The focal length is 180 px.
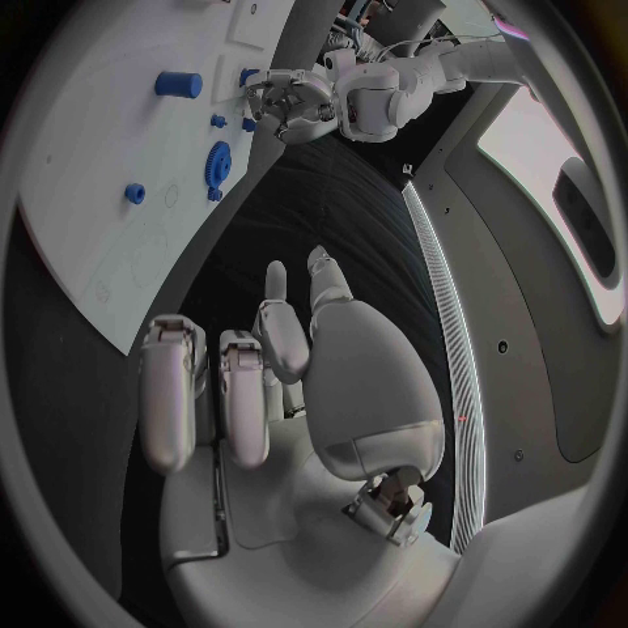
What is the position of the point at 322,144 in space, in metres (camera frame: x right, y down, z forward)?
(0.160, -1.625, 1.729)

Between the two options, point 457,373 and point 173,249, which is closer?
point 173,249

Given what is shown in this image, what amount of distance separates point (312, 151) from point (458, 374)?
207.2cm

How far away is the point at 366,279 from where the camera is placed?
1009 millimetres

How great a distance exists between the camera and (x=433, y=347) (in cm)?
111.1

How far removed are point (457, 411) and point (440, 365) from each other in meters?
0.304

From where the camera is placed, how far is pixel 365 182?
1.798m

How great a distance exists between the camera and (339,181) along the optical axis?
4.726 feet

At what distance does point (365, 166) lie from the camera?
2.143 meters

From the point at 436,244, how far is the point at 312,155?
1.564 meters

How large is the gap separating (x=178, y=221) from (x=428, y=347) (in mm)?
1385

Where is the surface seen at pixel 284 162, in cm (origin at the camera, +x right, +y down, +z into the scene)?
(-18.7, -92.8, 115.0)

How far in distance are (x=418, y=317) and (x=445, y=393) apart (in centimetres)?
49.8

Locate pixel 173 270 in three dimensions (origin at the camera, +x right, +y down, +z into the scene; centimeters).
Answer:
(-21.8, -5.7, 23.0)

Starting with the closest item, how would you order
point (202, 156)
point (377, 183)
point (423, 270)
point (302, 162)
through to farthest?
point (202, 156) < point (302, 162) < point (423, 270) < point (377, 183)

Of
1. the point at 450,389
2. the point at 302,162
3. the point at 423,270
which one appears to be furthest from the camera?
the point at 423,270

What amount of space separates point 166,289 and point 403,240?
192.9cm

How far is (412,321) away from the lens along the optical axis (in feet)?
3.576

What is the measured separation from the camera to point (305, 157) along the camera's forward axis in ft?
4.458

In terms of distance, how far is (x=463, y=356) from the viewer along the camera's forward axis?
1020mm

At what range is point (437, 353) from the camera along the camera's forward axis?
3.635 feet

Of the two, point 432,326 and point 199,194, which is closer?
point 199,194
